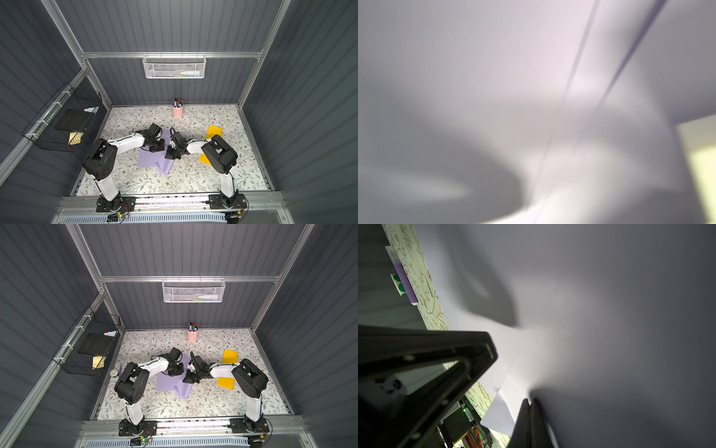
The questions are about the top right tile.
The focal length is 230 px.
Seen from the camera, the paper at (419, 51) lies at a depth of 64 mm.
From the look of it, the spot at pixel (435, 9) is 62 mm from the camera.
The estimated depth of the spot at pixel (539, 222) from the camera is 99 mm.
The 3D distance between the paper at (419, 51) and the spot at pixel (508, 27) comes to 26 mm.
Measured from the camera, the spot at pixel (588, 161) is 98 mm away.
The distance separating the spot at pixel (435, 9) and the spot at pixel (539, 222) is roughly 85 mm.
